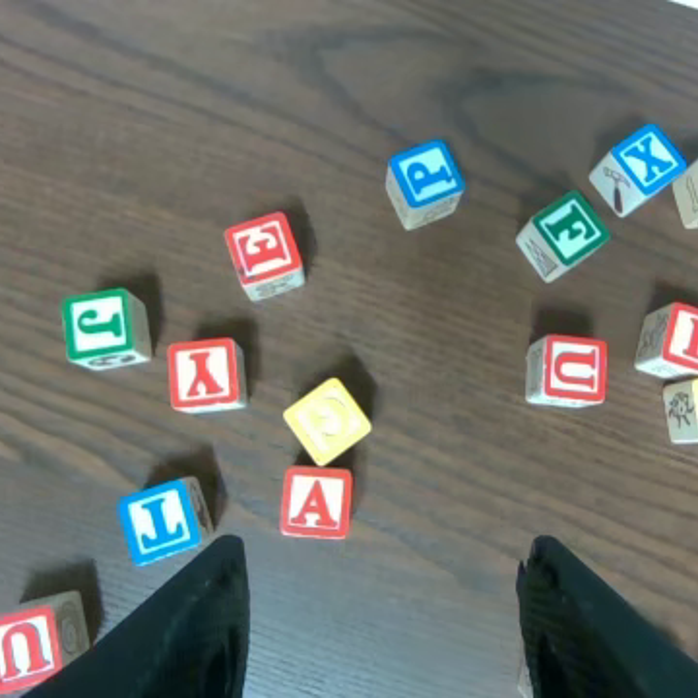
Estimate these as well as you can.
<question>To push the blue-lettered cube at (640, 165) closer to the yellow cube at (326, 419), which way in the camera image should the gripper shove it, left or right?</question>
<answer>left</answer>
<question>Which way should the blue-lettered cube at (640, 165) be pushed to move it toward the nearest side edge of the photo, right or left?</question>
<answer>right</answer>
